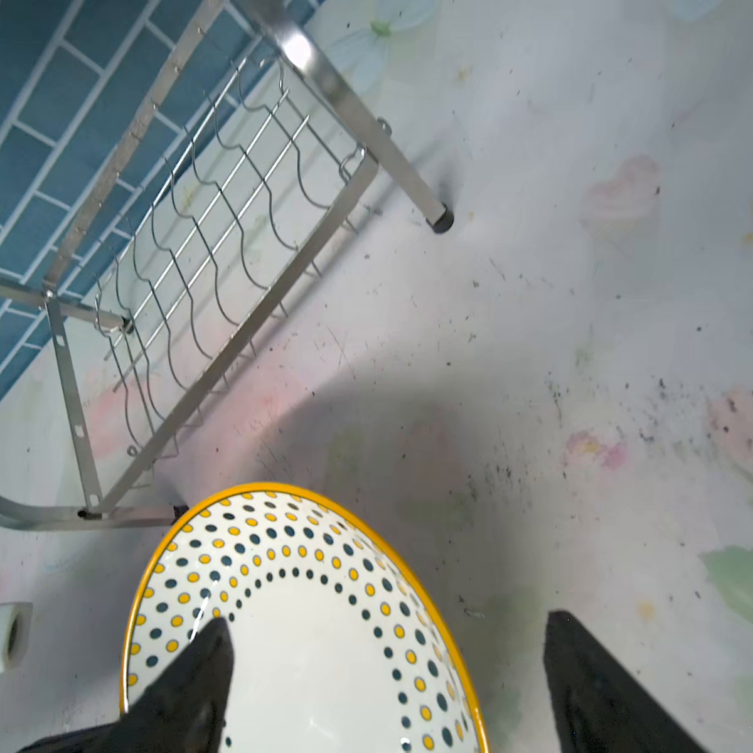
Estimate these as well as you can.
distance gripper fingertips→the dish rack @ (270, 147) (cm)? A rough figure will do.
42 centimeters
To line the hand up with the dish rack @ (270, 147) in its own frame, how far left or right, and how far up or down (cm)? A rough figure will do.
left 11 centimeters, then up 10 centimeters
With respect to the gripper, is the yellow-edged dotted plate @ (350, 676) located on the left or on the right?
left
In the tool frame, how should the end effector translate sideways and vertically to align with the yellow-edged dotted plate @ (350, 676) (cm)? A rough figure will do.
left 2 centimeters, then down 13 centimeters
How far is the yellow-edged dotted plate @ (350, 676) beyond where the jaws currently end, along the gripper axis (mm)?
71 millimeters
